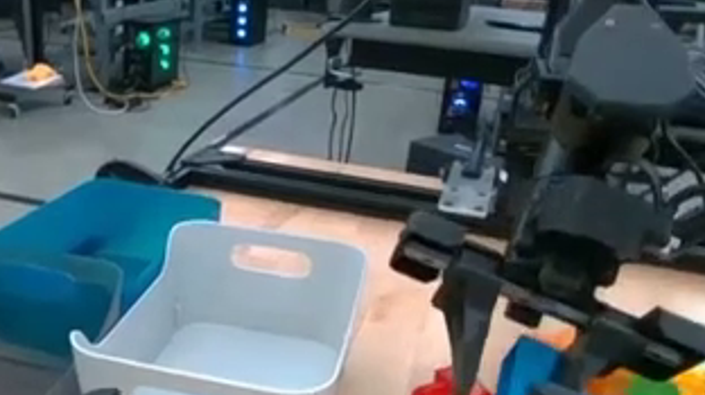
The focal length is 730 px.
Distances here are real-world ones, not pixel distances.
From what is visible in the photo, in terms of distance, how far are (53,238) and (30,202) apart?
8.779 ft

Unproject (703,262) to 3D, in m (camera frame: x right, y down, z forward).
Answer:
(0.334, 0.066, 0.753)

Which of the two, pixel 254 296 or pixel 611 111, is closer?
pixel 611 111

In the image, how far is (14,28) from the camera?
4448mm

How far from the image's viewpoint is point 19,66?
4.58 meters

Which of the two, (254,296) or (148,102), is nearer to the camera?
(254,296)

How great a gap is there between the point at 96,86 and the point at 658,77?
472.0 cm

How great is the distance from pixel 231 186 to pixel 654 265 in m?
0.44

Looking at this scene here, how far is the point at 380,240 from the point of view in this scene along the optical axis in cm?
74.4

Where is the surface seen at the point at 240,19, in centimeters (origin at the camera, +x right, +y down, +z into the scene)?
(-78.9, -122.0, 515.4)

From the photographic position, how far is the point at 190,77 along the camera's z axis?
16.901 ft

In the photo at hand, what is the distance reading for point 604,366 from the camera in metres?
0.44

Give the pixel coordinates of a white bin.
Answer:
(245, 371)

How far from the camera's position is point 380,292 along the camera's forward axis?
24.85 inches

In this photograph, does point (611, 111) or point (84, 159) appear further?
point (84, 159)

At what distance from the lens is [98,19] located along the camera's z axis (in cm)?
459.4

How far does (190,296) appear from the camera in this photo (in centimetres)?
51.8

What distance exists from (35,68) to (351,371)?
14.873 ft
